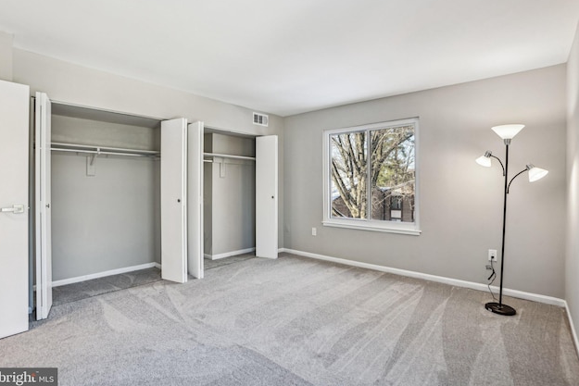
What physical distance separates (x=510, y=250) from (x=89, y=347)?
4.07 meters

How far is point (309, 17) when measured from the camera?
2.30m

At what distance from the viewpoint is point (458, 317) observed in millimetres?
2864

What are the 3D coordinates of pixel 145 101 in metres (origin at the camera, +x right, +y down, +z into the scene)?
(-1.73, -1.10, 3.73)

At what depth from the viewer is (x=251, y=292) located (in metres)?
3.52

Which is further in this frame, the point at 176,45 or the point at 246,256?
the point at 246,256

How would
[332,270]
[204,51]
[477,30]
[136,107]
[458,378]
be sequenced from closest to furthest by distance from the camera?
[458,378], [477,30], [204,51], [136,107], [332,270]

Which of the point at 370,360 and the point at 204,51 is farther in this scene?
the point at 204,51

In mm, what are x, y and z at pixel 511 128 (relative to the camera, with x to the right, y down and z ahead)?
(2104, -614, 2928)

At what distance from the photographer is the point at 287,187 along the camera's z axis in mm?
5531

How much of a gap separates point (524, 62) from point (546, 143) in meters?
0.84

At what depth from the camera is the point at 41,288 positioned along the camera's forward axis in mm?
2698

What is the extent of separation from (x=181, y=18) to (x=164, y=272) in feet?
9.72

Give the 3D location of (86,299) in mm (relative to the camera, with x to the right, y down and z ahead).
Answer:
(-2128, 1117, 3266)

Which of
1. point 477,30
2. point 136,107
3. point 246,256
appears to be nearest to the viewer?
point 477,30

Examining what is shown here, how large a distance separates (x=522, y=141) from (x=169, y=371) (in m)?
3.89

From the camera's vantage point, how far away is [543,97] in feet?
10.4

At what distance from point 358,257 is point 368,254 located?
0.17 m

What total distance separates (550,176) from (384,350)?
2.51m

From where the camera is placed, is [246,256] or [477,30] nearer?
[477,30]

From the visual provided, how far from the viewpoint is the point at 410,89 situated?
394 centimetres

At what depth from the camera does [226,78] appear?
3612 millimetres

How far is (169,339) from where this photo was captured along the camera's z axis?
8.05ft
